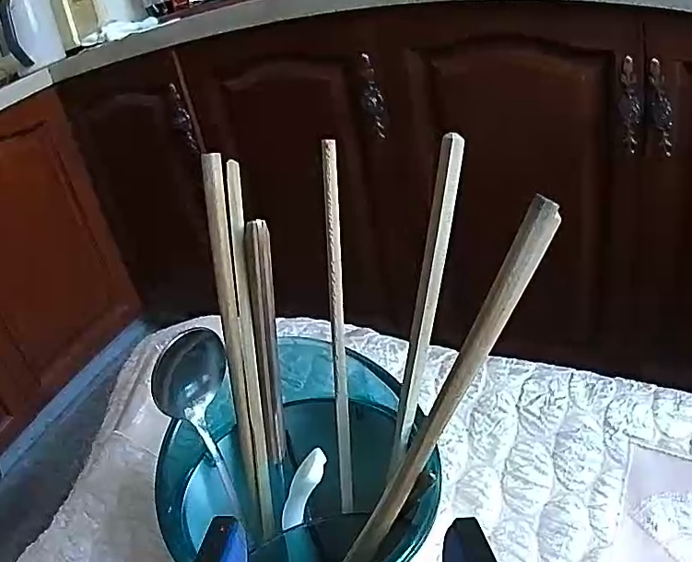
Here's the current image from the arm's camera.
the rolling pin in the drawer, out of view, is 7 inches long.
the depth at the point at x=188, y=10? about 1.087 m
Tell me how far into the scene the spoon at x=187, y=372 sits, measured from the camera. about 0.220 m
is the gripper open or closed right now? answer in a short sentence the gripper is open.
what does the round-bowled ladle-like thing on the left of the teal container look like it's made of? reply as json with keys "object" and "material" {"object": "spoon", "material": "metal"}
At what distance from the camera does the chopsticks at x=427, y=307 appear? about 0.205 m
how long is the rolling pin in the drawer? 7 inches
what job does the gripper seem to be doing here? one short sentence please it seems to be putting utensils into the teal container or taking them out.
